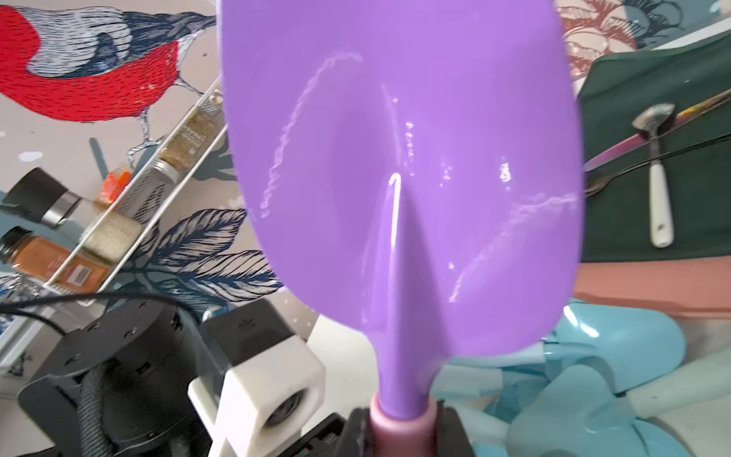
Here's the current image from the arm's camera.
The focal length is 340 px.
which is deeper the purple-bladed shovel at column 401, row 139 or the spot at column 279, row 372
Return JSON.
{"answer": "spot at column 279, row 372"}
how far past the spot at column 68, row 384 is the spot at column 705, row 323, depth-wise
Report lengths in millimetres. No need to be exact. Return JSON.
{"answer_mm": 43}
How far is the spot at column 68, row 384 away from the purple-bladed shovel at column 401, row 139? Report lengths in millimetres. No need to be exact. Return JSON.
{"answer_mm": 212}
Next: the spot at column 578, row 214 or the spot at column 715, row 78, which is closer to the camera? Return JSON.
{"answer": "spot at column 578, row 214"}
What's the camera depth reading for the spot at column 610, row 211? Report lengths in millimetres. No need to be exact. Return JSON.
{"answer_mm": 322}
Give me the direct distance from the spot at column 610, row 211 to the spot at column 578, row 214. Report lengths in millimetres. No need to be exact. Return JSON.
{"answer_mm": 343}
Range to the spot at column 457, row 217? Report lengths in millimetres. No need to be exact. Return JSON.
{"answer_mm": 65}
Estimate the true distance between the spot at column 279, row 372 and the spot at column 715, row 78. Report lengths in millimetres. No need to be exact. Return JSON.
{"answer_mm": 461}
